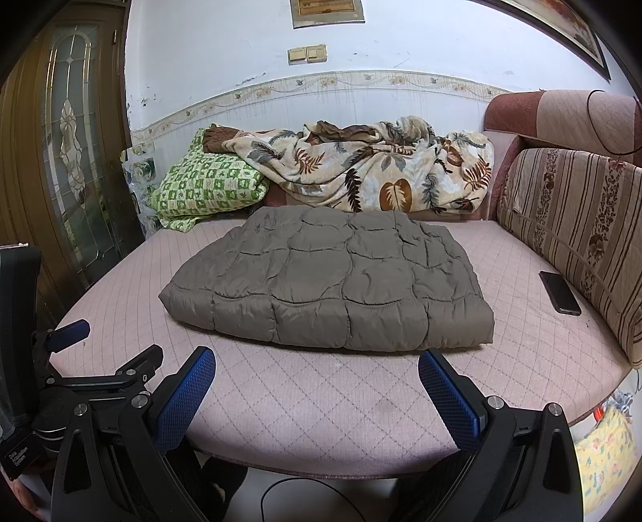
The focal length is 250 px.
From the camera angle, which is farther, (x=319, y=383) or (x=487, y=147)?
(x=487, y=147)

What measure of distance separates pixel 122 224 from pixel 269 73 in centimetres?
107.0

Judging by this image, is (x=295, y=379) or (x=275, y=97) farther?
(x=275, y=97)

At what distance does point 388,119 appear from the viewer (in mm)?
882

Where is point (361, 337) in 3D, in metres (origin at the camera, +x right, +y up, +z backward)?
(0.055, -0.075, -0.295)

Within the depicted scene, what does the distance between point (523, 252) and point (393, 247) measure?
486mm

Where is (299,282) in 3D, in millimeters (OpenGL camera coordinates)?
(-23, -7, -328)

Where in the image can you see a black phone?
(560, 292)

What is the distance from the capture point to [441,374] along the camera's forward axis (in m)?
0.089

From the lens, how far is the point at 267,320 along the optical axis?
1.058 feet

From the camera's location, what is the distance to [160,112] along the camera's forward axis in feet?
3.067

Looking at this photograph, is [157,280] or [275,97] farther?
[275,97]

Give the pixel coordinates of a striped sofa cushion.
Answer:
[574,233]

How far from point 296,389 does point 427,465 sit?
0.623 ft

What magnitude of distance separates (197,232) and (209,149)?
362 mm

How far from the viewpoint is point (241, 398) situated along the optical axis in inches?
11.09

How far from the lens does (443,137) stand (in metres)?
0.796

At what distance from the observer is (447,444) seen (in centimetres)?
20.3

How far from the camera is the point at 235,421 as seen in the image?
259mm
